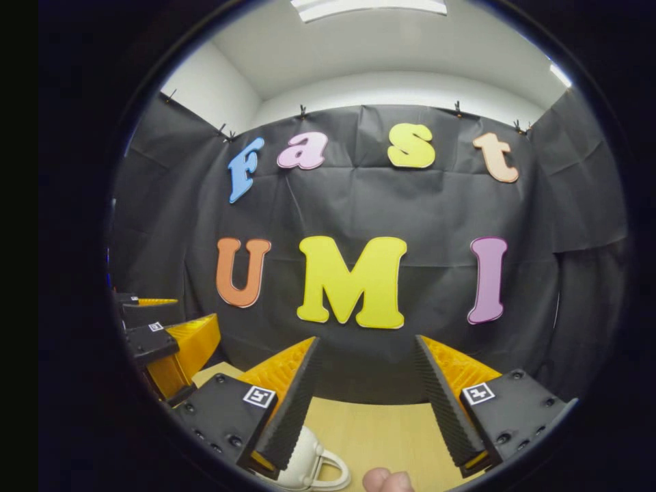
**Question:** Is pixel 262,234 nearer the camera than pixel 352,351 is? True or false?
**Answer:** False.

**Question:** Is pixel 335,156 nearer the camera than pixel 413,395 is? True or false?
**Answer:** False.

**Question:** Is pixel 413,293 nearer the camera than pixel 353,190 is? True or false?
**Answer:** True.

